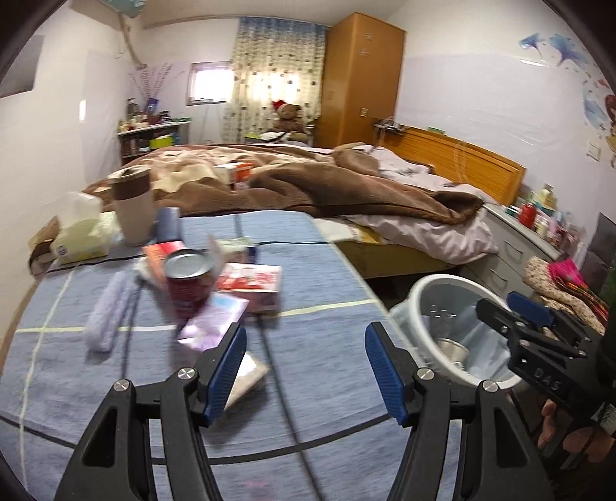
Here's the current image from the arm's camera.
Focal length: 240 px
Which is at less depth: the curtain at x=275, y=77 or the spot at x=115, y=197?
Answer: the spot at x=115, y=197
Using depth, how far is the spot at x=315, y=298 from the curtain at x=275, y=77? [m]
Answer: 2.729 metres
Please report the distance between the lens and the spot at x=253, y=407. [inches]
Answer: 7.2 inches
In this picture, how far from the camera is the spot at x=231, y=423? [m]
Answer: 0.164 metres
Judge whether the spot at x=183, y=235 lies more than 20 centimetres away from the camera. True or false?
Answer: true
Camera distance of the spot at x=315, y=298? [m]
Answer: 0.309 metres
